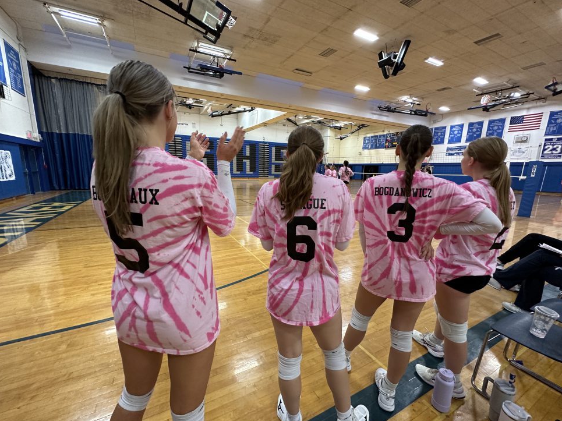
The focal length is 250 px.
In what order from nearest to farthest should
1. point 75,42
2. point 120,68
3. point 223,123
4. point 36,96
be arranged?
point 120,68 < point 75,42 < point 36,96 < point 223,123

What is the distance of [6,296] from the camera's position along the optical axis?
2.64m

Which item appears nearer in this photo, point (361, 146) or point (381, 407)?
point (381, 407)

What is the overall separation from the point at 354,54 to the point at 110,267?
8.97 m

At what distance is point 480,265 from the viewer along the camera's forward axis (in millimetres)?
1501

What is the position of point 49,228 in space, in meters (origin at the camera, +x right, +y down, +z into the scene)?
(-4.89, 0.38, 5.10)

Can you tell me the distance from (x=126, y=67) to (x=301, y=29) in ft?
24.7

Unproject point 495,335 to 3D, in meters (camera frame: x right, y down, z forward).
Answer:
(1.90, 1.11, 2.18)

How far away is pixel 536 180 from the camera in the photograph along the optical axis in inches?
275

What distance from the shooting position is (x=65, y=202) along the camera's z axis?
26.7 ft

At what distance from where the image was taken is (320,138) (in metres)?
1.11

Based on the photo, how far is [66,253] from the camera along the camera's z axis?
152 inches

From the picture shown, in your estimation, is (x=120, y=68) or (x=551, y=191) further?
(x=551, y=191)

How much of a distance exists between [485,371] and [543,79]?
14.0m

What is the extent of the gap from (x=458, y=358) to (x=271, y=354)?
1302 mm

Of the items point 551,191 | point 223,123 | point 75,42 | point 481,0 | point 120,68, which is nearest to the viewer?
point 120,68

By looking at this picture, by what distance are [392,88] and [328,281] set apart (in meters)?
12.8

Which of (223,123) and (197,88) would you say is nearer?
(197,88)

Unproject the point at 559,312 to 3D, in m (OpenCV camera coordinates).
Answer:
(1.95, 0.72, 1.74)

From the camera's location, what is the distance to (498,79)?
1016 cm

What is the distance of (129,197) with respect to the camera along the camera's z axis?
29.2 inches

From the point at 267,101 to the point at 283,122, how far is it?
1104 centimetres

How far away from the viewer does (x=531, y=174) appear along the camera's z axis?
714 centimetres
